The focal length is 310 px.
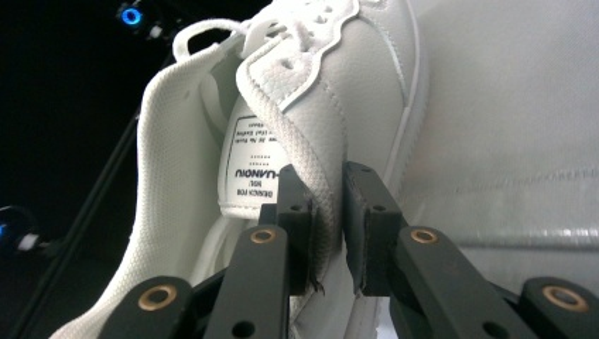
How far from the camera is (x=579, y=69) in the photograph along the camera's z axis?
169 millimetres

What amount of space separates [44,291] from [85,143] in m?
0.513

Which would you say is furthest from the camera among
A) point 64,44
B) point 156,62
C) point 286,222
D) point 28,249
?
point 156,62

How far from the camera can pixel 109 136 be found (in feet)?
3.826

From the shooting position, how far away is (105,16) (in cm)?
118.9

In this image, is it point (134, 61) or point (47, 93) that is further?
point (134, 61)

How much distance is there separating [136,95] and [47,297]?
2.529 ft

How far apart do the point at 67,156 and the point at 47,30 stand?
452mm

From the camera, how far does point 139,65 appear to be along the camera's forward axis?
4.068 feet

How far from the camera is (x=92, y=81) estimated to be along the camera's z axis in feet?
3.769

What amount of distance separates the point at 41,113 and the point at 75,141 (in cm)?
13.5

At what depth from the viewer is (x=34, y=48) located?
1059 mm

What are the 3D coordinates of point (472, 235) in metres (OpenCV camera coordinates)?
(0.101, 0.038, 0.176)

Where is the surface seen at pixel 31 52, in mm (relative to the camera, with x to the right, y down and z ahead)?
(-923, -406, 1055)

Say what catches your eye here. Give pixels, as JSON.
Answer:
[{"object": "tongue label", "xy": [256, 165]}]

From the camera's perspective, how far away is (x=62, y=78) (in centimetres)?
109.9

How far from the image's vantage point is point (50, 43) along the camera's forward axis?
108.6cm

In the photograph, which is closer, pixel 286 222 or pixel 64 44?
pixel 286 222
